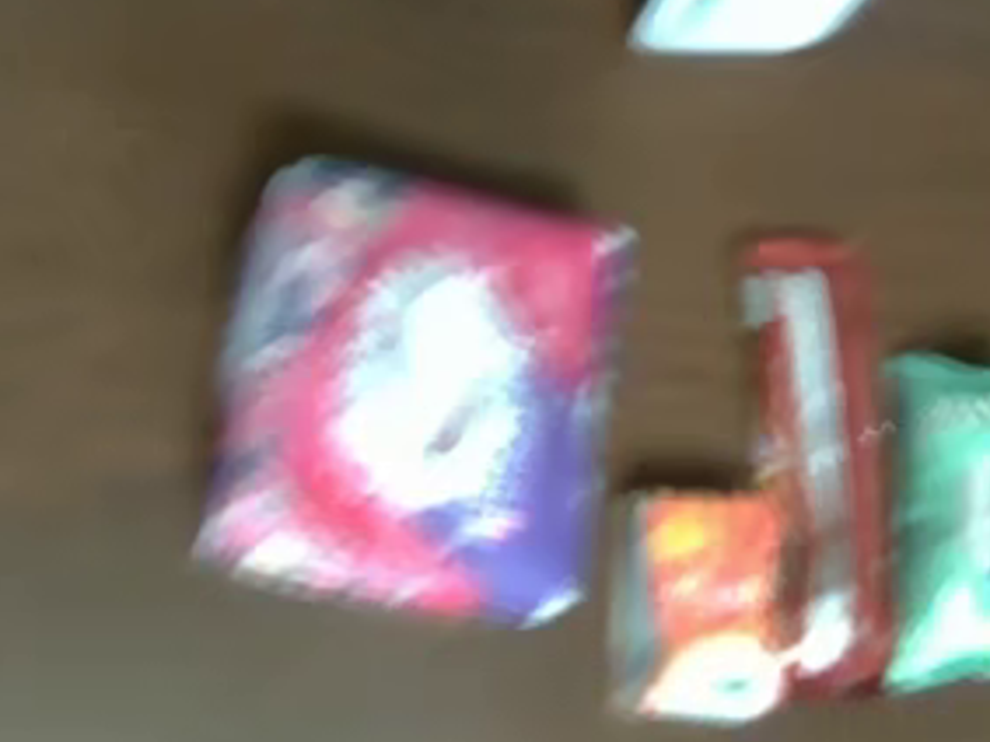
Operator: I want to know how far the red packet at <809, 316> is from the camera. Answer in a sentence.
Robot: Relative to the camera, the red packet at <809, 316> sits at a depth of 451 mm.
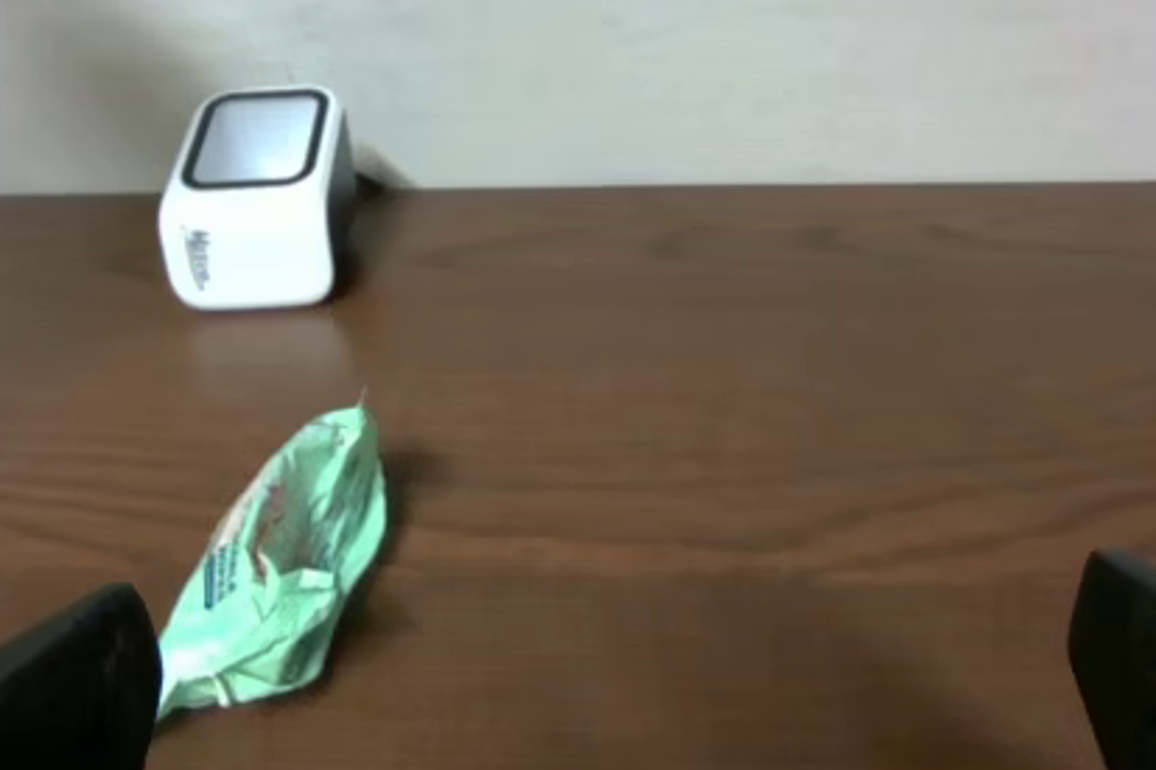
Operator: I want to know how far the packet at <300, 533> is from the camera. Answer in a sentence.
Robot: Relative to the camera, the packet at <300, 533> sits at a depth of 290 mm.
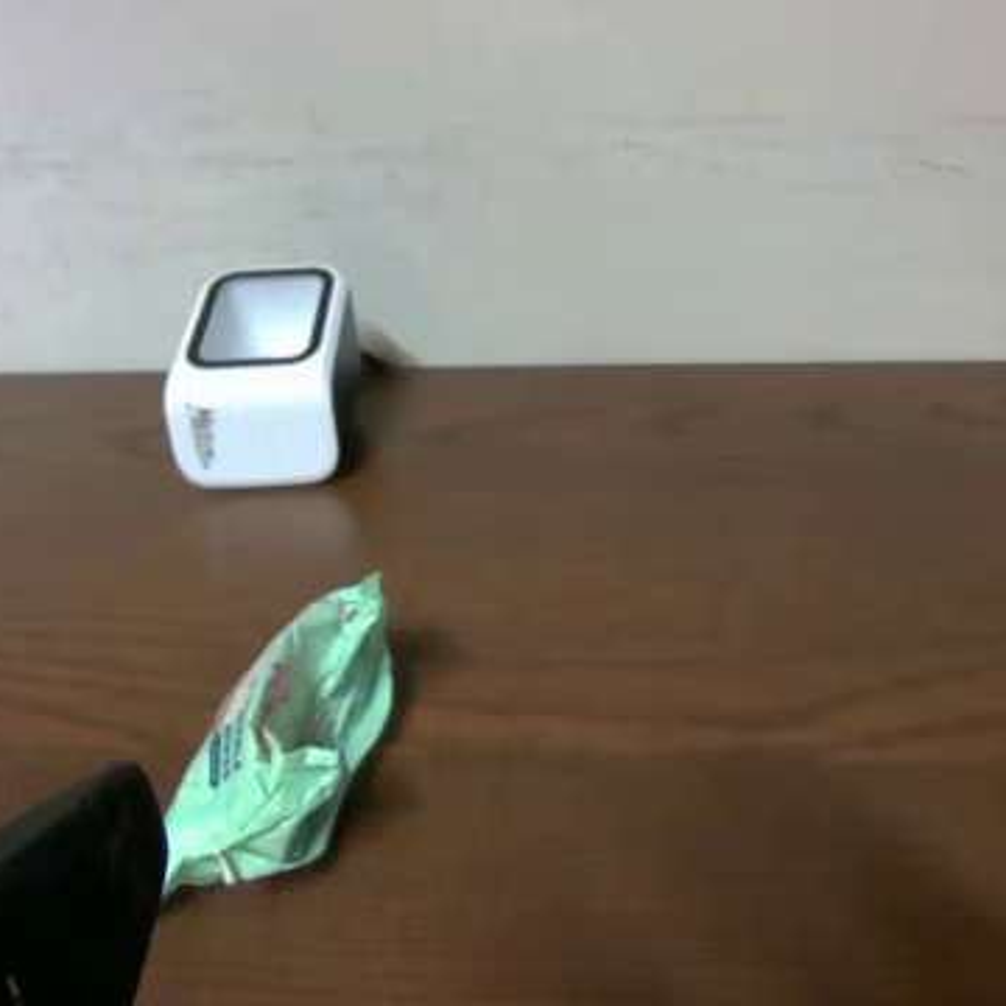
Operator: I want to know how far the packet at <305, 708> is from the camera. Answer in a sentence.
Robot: Relative to the camera, the packet at <305, 708> sits at a depth of 290 mm.
